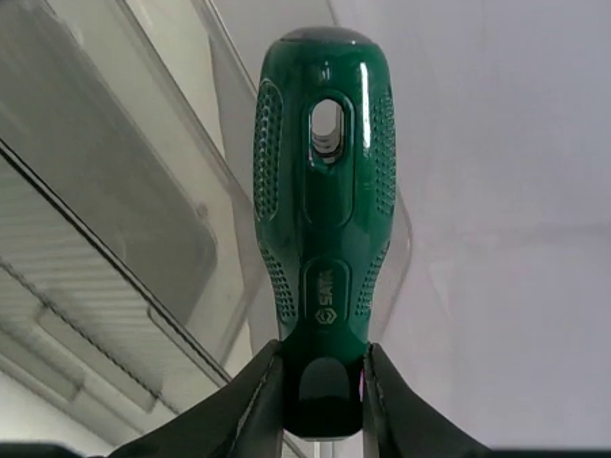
In the real world, the longest dimension of the larger green-handled screwdriver at [324, 189] is about 4 in.
The scene depth at the larger green-handled screwdriver at [324, 189] is 4 in.
